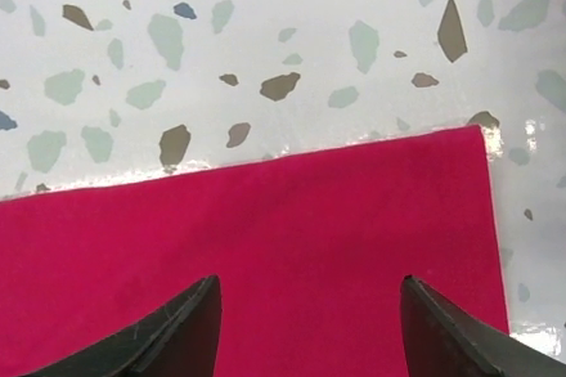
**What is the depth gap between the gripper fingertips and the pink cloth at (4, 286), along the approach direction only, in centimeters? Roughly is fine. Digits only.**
6

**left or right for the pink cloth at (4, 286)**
left

